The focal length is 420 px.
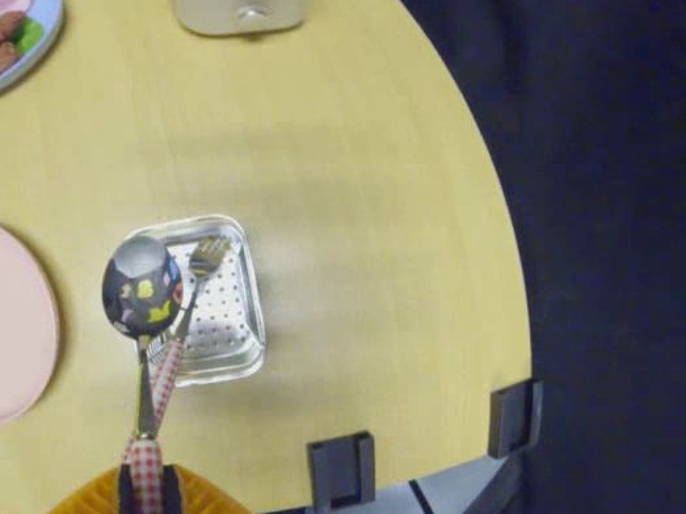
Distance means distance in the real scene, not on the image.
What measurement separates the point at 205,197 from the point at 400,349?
218 mm

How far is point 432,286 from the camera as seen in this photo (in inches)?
14.48

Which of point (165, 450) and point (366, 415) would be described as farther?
point (366, 415)

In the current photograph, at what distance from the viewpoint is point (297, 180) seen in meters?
0.350

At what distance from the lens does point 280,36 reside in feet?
1.215

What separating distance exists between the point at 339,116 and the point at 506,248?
0.689ft

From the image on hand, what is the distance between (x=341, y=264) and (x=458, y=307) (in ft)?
0.392

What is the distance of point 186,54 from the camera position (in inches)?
13.53

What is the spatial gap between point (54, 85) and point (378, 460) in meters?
0.505

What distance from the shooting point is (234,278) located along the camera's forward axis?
32.3cm

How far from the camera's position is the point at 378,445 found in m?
0.341

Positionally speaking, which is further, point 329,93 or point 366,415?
point 329,93

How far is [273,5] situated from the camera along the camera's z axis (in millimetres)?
303

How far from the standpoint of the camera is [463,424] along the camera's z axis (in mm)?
366

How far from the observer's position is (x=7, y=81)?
0.274m

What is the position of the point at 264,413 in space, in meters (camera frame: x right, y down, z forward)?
(-0.056, 0.144, 0.318)

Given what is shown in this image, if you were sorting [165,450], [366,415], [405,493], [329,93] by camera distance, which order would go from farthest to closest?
[405,493] → [329,93] → [366,415] → [165,450]

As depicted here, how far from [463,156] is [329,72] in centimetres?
15.4

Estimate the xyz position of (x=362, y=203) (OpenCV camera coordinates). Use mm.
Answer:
(19, -51, 361)

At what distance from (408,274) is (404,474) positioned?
8.12 inches

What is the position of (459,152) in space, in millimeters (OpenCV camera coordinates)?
(124, -113, 395)

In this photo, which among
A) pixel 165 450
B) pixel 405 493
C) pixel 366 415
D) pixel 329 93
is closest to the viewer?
pixel 165 450
